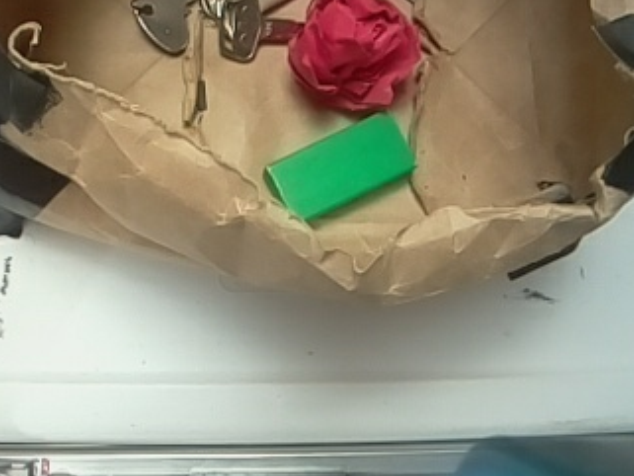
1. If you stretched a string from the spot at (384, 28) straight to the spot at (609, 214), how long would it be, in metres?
0.126 m
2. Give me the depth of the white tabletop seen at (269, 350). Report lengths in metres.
0.286 m
